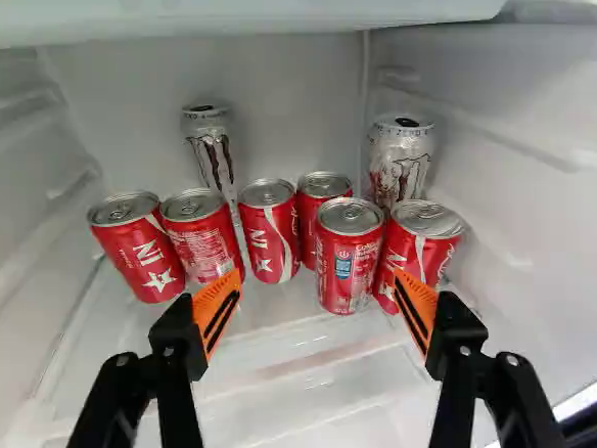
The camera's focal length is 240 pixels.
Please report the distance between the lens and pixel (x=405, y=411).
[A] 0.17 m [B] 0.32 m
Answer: [B]
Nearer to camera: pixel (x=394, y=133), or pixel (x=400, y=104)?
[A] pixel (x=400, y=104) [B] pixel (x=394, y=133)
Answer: [B]
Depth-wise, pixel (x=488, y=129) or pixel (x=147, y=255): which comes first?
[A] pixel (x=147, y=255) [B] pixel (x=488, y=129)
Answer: [B]
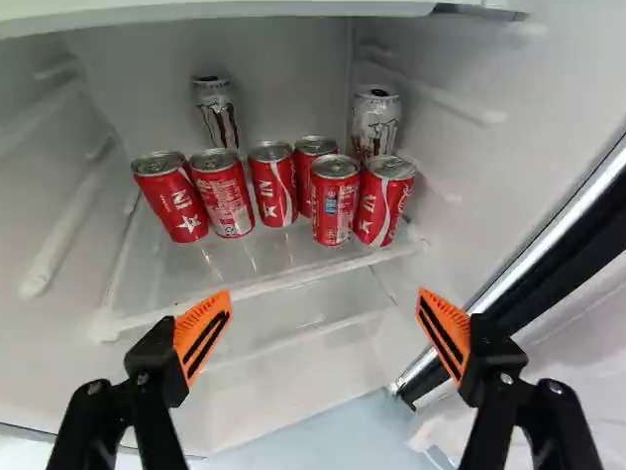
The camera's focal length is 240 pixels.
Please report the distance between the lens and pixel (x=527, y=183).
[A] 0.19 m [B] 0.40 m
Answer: [A]
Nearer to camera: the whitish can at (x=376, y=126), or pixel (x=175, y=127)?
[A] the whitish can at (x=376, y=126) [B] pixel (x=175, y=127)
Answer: [A]
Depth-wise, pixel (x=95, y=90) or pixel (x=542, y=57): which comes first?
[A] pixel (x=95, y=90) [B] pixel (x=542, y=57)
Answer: [B]
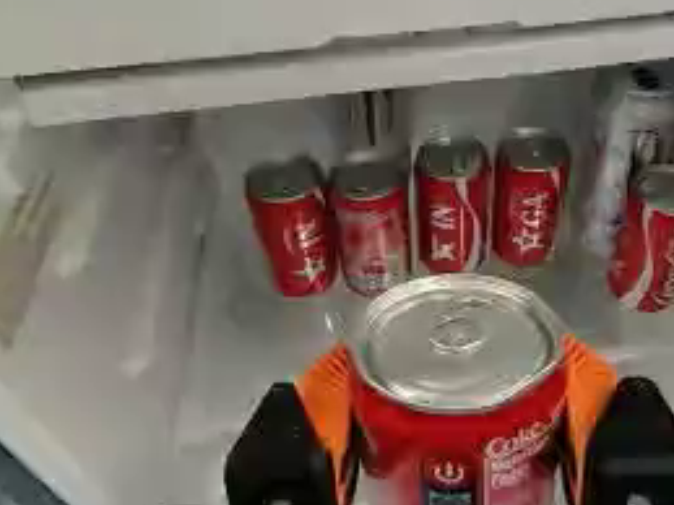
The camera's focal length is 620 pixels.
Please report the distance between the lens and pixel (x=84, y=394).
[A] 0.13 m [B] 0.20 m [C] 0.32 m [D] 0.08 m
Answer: [C]
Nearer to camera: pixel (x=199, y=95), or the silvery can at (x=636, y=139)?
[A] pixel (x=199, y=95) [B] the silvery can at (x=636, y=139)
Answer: [A]
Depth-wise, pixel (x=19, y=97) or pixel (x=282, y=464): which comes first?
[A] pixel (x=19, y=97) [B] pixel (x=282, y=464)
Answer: [B]
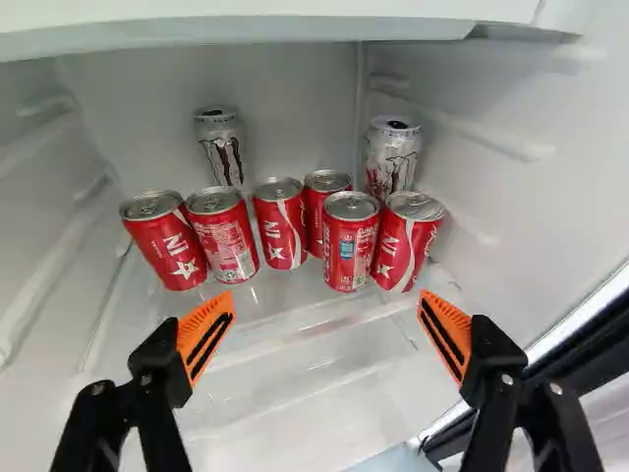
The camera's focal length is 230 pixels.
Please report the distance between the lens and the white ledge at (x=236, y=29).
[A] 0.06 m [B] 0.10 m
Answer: [B]
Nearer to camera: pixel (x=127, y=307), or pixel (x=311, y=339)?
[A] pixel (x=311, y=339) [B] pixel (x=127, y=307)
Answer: [A]
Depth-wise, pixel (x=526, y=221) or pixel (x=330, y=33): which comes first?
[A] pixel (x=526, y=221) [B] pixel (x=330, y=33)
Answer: [B]
